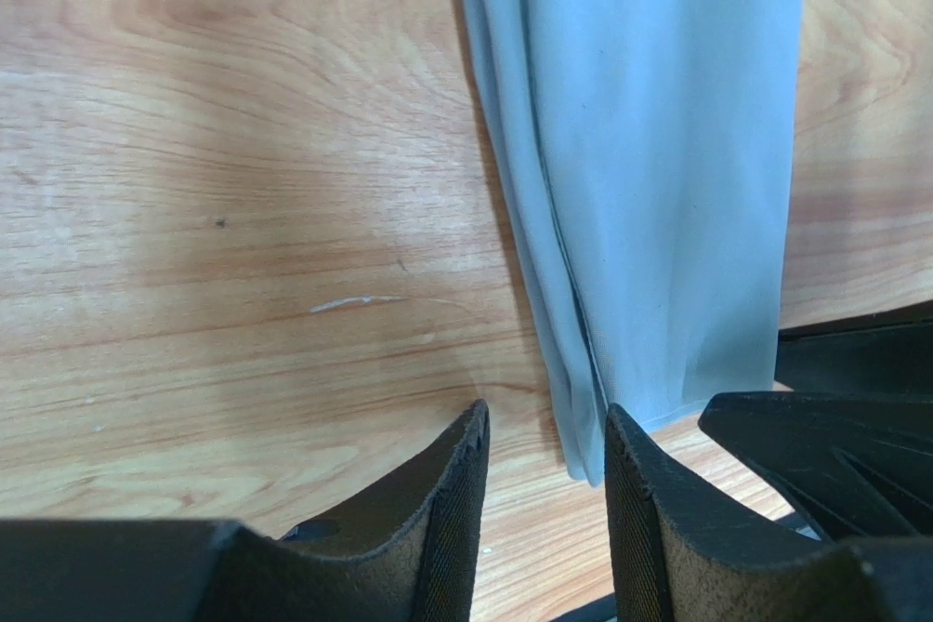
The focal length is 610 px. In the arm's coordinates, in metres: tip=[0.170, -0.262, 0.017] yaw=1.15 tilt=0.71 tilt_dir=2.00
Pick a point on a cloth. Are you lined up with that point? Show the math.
Cloth: at (637, 89)
Going straight down, the gripper lands at: (524, 399)
Offset right in the picture ≈ 0.027 m
Offset up in the picture ≈ 0.076 m
Picture right, in the arm's axes = (cos(yaw), sin(yaw)) = (cos(1.15), sin(1.15)) = (0.408, 0.913)
Picture up, in the arm's axes = (-sin(yaw), cos(yaw)) = (-0.913, 0.408)
Move = offset right × picture right + offset up × picture up = 0.027 × (0.408, 0.913) + 0.076 × (-0.913, 0.408) = (-0.058, 0.056) m
New position = tip + move = (0.170, -0.262) + (-0.058, 0.056) = (0.112, -0.206) m
Length of the move = √((-0.058)² + 0.056²) = 0.081 m
Lined up (within 0.02 m)? 0.081 ≥ 0.02, so no
